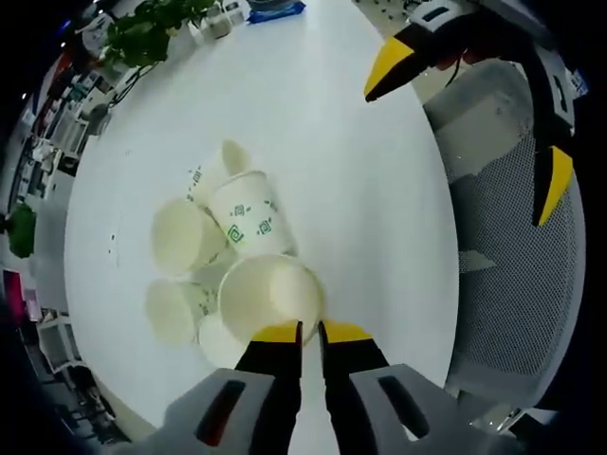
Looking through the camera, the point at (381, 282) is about 8.4 in away.
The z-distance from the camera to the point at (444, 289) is 7.9 in.
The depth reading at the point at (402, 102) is 9.7 in.
